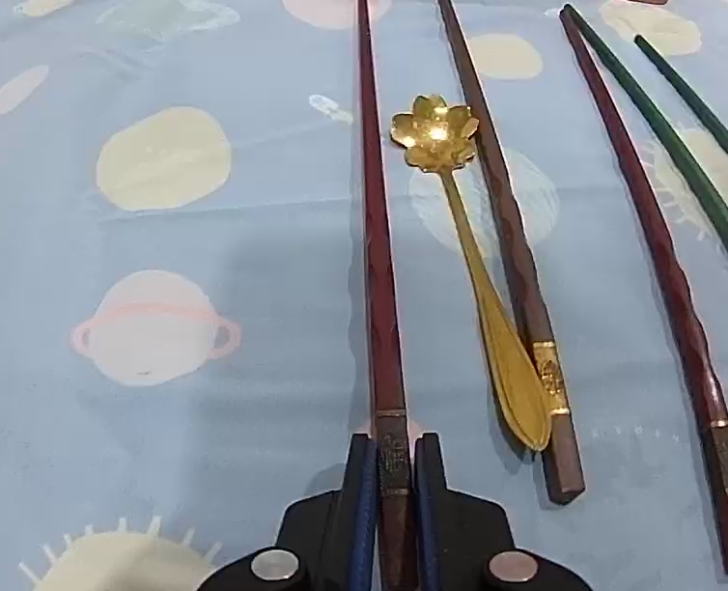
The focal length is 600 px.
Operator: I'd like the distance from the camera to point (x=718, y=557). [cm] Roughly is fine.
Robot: Around 12cm
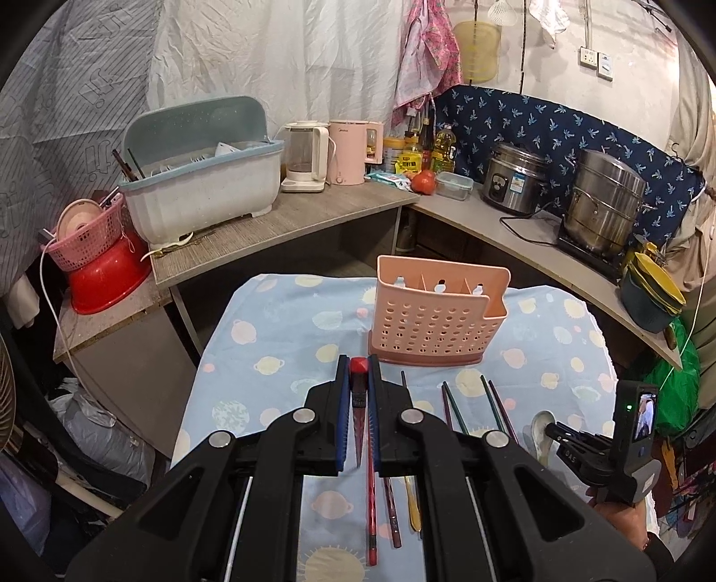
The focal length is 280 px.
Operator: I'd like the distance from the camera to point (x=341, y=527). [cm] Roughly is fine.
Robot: Around 21cm
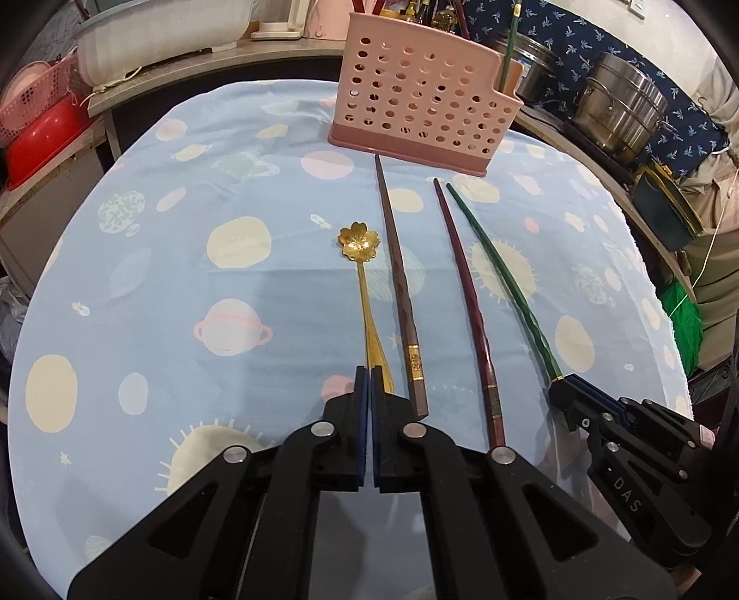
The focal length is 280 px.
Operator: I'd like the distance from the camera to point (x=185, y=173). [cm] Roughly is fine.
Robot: Around 20cm
